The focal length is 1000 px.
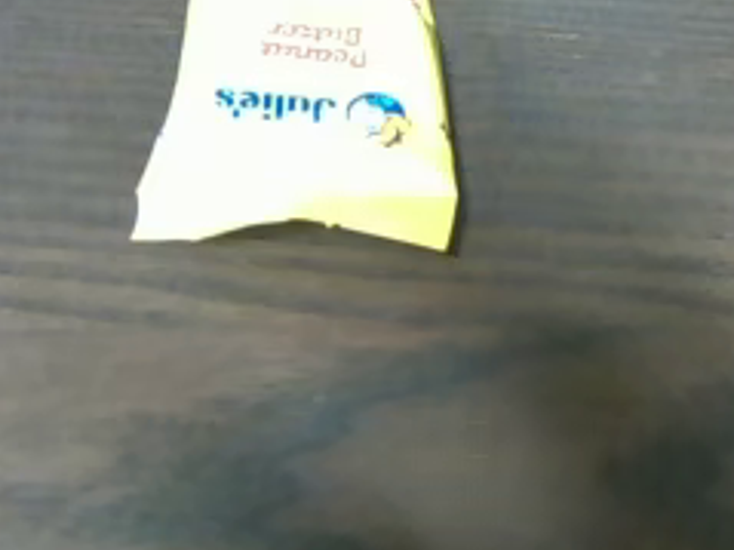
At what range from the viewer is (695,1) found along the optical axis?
0.811 feet

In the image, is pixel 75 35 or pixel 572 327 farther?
pixel 75 35

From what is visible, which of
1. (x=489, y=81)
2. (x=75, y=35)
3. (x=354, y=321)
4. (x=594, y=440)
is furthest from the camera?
(x=75, y=35)

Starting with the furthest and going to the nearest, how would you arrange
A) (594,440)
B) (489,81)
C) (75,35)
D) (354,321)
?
(75,35) → (489,81) → (354,321) → (594,440)

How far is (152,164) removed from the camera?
0.22 metres

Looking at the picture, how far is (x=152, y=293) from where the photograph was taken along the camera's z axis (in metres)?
0.23

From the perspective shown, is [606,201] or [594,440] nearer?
[594,440]

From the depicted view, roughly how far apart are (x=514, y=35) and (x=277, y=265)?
0.08m

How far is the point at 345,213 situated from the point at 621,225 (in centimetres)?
6.1

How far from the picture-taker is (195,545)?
0.20 m

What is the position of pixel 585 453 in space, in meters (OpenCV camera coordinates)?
(0.044, 0.036, 0.200)

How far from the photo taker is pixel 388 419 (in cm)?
21.0

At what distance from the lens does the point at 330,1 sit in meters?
0.23

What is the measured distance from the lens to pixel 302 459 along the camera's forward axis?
20.9cm

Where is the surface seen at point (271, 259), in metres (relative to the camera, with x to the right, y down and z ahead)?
(-0.019, -0.003, 0.231)

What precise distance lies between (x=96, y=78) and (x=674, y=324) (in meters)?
0.15

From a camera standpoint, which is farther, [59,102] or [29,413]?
[59,102]

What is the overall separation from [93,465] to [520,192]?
0.349 ft

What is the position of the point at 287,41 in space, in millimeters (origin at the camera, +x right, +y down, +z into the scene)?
(-15, -49, 228)

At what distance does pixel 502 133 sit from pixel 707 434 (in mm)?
86

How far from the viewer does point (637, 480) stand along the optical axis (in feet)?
0.64

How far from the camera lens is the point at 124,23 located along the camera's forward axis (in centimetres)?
26.5

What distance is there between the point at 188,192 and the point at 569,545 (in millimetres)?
106
